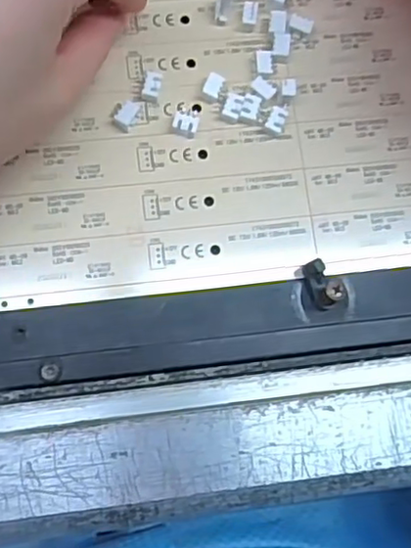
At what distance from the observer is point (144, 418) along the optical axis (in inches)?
8.97

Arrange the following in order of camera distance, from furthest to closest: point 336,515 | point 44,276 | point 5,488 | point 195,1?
point 336,515 → point 195,1 → point 44,276 → point 5,488

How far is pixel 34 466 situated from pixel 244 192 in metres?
0.133

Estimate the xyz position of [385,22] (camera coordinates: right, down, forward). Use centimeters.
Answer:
(7.8, -11.0, 27.5)

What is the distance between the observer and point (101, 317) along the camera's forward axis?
0.242 meters

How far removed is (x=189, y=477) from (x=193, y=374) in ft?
0.126

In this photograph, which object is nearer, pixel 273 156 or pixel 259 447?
pixel 259 447

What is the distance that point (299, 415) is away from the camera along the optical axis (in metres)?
0.235

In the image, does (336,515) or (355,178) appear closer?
(355,178)

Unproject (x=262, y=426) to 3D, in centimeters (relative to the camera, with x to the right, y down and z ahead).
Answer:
(2.1, 5.6, 23.3)

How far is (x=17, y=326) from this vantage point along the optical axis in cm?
23.7

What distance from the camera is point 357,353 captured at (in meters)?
0.254

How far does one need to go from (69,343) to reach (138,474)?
0.181 feet

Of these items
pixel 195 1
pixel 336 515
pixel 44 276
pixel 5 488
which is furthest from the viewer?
pixel 336 515

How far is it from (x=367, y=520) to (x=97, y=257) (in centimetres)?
31.7

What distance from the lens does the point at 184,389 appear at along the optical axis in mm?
235

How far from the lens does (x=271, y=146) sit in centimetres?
26.1

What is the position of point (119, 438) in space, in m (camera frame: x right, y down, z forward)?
(-0.031, 0.060, 0.225)

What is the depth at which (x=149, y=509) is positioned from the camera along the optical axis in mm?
223

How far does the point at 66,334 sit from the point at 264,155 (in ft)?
0.357

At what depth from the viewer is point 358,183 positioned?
0.864 ft

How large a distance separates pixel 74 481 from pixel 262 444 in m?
0.069
